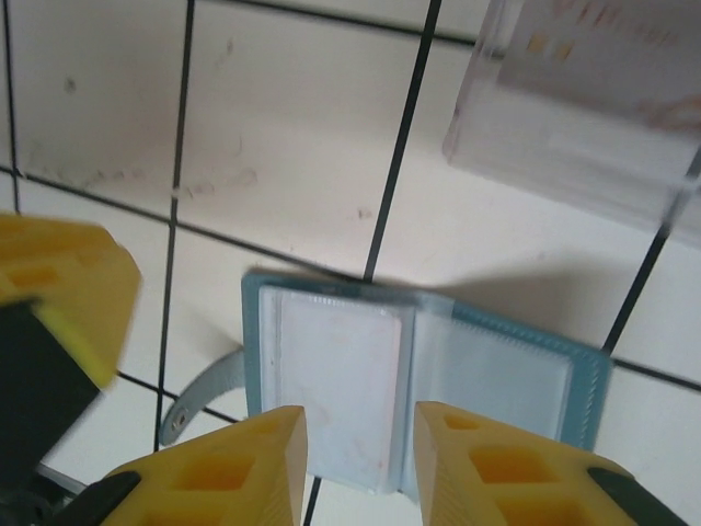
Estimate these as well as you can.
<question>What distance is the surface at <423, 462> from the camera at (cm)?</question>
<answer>8.3</answer>
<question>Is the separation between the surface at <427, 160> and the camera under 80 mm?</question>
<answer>nope</answer>
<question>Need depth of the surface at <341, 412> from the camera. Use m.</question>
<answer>0.200</answer>
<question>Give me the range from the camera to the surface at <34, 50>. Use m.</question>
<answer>0.206</answer>
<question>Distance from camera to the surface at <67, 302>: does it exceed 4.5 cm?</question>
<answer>yep</answer>
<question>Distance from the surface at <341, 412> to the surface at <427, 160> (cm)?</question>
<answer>11.8</answer>
